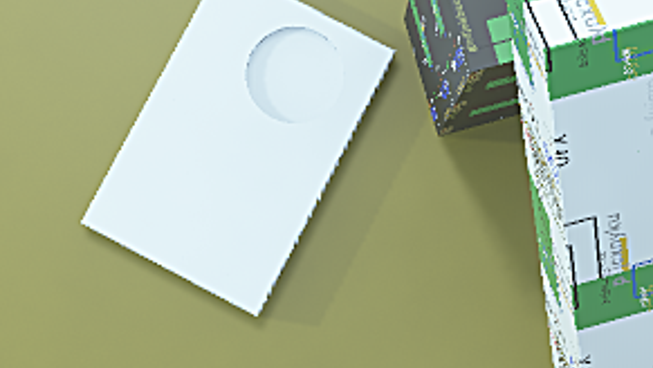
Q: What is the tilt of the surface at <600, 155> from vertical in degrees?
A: approximately 37 degrees
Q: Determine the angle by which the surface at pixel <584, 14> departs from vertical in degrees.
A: approximately 53 degrees
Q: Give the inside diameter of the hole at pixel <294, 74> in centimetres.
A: approximately 3.6 cm
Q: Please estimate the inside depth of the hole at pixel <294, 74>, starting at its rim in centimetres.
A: approximately 0.4 cm
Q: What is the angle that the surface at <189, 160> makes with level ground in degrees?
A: approximately 0 degrees
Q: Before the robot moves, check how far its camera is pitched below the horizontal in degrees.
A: approximately 85 degrees
